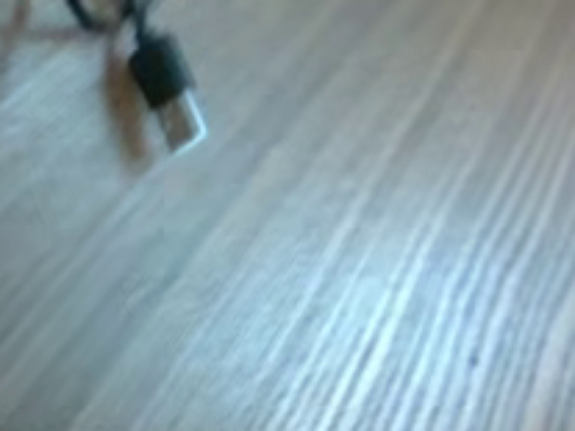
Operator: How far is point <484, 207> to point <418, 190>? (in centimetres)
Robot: 4 centimetres
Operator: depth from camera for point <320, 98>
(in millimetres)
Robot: 291 millimetres
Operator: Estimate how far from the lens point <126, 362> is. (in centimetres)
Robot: 22 centimetres
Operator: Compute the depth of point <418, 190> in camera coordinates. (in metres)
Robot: 0.32 metres
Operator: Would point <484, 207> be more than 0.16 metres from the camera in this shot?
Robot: yes
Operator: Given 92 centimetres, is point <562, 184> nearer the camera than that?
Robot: yes
